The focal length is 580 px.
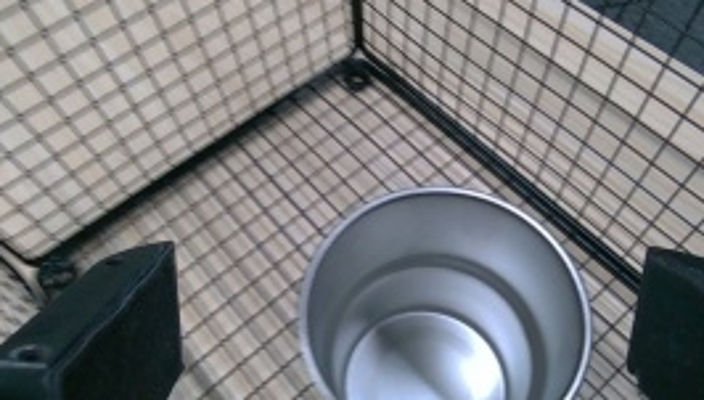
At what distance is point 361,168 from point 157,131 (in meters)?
0.112

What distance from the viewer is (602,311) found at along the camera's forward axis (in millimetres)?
242

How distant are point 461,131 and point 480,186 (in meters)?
0.031

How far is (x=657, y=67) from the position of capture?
305 mm

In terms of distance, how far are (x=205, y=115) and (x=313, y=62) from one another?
0.067 metres

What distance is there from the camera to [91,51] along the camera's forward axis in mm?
340

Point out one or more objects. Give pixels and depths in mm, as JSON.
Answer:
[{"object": "metal cup", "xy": [445, 321], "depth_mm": 230}]

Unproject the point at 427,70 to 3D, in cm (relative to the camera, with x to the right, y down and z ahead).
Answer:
(4.0, -6.9, 31.3)

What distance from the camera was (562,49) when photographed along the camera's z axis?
31.8 cm

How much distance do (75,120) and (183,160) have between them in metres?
0.073

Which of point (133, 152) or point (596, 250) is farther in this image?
point (133, 152)

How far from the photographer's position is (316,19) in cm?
34.3

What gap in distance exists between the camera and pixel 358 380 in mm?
226

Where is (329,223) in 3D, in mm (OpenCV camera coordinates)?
(-11, 11, 271)

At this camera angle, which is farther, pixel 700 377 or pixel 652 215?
pixel 652 215

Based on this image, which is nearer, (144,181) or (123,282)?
(123,282)

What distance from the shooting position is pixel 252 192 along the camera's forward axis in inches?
11.08

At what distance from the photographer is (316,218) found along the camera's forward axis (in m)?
0.273
